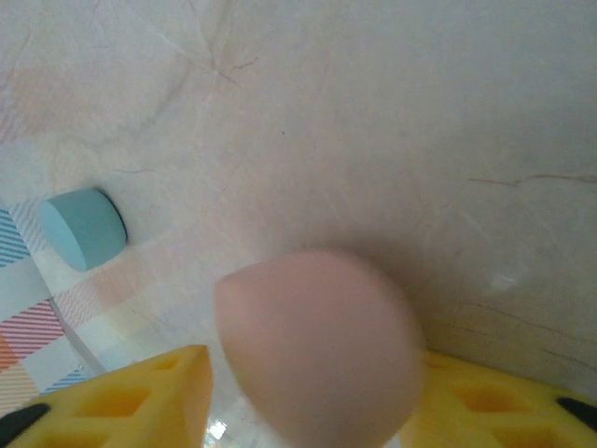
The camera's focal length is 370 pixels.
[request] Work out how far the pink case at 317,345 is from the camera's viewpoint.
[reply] 6.6 centimeters
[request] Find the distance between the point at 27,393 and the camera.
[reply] 63.9 centimeters
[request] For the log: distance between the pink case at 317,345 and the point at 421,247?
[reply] 2.8 centimeters
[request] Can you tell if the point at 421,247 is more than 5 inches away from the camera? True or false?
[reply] false
